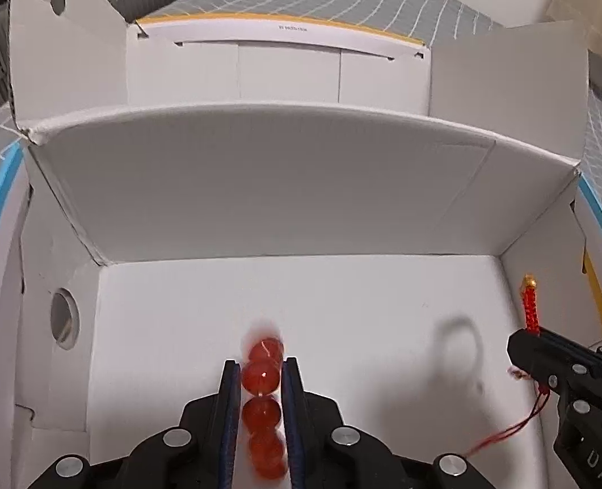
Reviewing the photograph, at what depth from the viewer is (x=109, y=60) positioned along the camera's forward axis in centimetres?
24.3

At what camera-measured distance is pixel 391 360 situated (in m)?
0.212

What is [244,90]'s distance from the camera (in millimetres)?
339

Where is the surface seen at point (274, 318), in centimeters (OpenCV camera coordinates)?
(-1.6, 4.6, 21.4)

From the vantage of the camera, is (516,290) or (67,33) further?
(516,290)

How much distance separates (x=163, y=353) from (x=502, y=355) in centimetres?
24.4

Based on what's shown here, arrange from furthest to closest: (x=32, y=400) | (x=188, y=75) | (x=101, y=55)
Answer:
1. (x=188, y=75)
2. (x=101, y=55)
3. (x=32, y=400)

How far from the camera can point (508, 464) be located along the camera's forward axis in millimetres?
182

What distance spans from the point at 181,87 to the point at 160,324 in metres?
0.249

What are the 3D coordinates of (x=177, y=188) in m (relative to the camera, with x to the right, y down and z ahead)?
(-0.062, -0.030, 0.168)

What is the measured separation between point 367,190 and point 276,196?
0.051 m

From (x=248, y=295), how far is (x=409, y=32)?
72.9 centimetres

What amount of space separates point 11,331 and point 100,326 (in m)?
0.094

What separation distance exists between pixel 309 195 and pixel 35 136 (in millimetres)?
143

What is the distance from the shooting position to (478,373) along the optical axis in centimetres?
21.6

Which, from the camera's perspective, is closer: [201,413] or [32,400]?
[201,413]

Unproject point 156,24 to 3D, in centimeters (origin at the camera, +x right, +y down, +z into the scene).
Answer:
(-14.0, -23.9, 29.2)

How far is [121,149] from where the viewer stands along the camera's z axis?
0.139 meters

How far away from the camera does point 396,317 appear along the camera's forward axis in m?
0.230

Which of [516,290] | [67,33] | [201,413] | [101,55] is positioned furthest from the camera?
[516,290]

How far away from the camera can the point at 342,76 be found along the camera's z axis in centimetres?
35.6

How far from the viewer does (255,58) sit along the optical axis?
0.330m

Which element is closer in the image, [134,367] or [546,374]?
[546,374]
